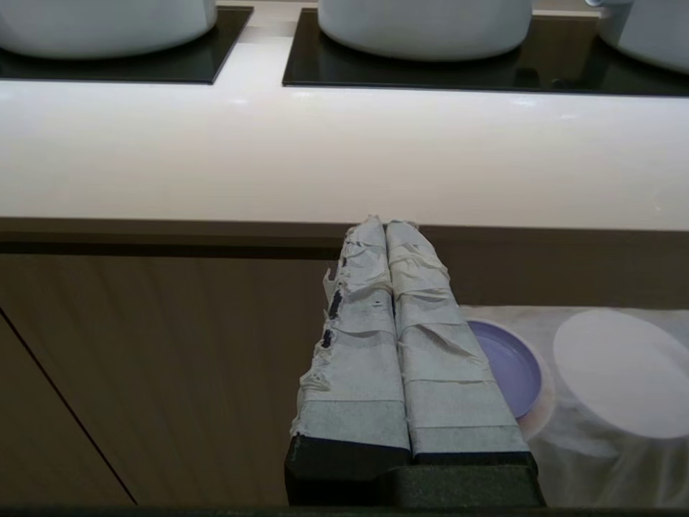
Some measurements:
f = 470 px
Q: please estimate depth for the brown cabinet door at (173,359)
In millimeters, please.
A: 461 mm
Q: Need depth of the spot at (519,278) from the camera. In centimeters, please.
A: 40.1 cm
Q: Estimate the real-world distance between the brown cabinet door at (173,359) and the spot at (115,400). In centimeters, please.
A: 11.5 cm
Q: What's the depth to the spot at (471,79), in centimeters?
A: 59.0 cm
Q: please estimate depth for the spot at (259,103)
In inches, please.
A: 20.5 in
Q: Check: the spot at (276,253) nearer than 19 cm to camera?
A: no
